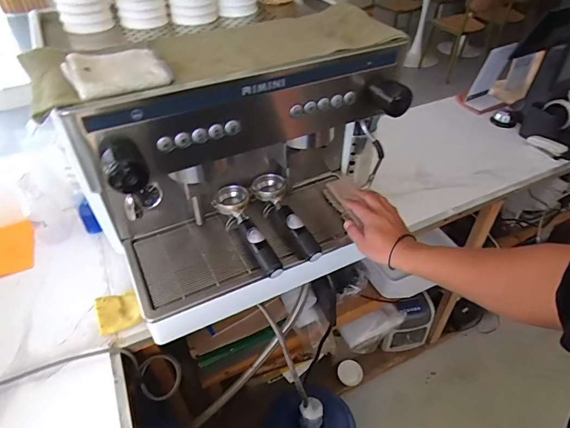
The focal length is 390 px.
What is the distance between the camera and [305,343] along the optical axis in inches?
43.58

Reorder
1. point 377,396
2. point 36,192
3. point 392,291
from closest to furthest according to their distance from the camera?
point 36,192 < point 392,291 < point 377,396

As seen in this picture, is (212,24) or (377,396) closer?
(212,24)

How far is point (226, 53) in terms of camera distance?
58.3cm

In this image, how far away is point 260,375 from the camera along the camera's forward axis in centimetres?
118.1

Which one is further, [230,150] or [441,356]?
[441,356]

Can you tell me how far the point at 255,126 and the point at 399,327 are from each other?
95.4 cm

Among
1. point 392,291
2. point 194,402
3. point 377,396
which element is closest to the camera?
point 194,402

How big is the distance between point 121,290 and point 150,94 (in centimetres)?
48.4

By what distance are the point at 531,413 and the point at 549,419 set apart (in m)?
0.049

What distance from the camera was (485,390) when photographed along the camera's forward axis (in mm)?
1378

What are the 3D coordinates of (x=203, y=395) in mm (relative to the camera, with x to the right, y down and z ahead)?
(-231, 514, 1115)

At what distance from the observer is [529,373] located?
1357 mm

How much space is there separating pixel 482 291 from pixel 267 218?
0.439m

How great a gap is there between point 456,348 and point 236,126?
133.8 centimetres

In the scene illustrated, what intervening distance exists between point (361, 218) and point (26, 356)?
648 millimetres

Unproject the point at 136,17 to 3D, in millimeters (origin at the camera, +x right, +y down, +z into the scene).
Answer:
(-256, -338, 676)

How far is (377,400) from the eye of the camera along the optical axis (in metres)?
1.390

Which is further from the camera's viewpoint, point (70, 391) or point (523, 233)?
point (523, 233)

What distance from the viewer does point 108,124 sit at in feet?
1.551

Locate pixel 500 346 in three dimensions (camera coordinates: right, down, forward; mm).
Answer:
(795, 487, 1446)

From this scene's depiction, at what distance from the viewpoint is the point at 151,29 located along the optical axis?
0.696 metres

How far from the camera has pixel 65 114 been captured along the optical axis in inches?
17.72
